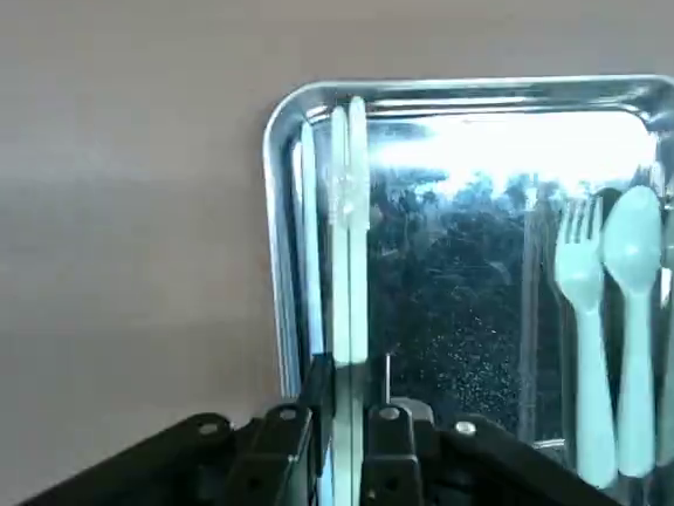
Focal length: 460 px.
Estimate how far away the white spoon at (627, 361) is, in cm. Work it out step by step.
Real size ≈ 15.4 cm
Edge pixels: (624, 473), (634, 187)
Size in pixels = √((634 − 624)² + (473 − 187)²) = 286 px
Distance = focal length × real size / size in pixels = 460 × 15.4 / 286 = 24.8 cm
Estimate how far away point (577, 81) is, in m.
0.210
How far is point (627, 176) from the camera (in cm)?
23.3
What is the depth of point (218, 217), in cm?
21.4
